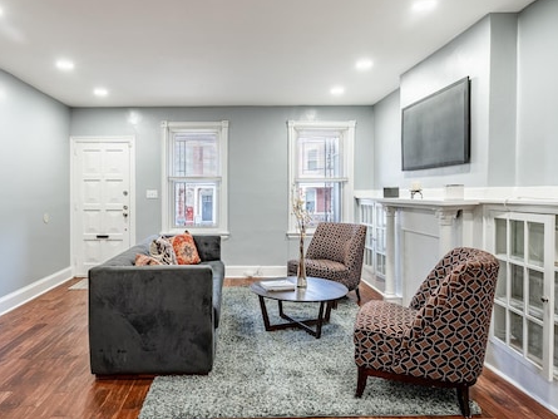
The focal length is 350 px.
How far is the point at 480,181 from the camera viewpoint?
290 centimetres

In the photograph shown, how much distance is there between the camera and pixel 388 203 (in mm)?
3950

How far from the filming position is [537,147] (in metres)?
2.64

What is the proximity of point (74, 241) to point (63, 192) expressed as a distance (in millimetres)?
761

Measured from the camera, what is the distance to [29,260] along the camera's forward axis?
152 inches

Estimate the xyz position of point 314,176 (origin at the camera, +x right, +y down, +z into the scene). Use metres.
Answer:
(0.50, -0.51, 5.44)

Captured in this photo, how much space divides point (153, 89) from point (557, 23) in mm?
3734

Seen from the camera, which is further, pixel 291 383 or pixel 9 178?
pixel 9 178

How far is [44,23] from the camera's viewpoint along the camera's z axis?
2.46 meters

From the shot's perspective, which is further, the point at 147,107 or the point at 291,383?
the point at 147,107

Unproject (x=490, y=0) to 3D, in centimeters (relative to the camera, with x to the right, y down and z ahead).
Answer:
(142, -142, 258)

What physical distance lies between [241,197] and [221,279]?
1944 mm

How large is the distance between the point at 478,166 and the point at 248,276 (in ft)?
10.8

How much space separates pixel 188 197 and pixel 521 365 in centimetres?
416

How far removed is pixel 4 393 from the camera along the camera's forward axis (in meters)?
2.05

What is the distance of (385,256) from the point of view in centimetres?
440

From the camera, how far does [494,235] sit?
8.86 ft

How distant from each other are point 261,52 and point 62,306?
3411 mm

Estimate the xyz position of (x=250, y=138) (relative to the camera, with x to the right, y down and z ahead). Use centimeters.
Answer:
(-45, -106, 520)

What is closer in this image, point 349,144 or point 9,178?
point 9,178

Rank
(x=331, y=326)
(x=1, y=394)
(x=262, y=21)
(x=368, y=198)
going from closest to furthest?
(x=1, y=394) < (x=262, y=21) < (x=331, y=326) < (x=368, y=198)

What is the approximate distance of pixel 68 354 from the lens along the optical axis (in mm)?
2613

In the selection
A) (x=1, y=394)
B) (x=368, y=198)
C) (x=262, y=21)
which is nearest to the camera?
(x=1, y=394)
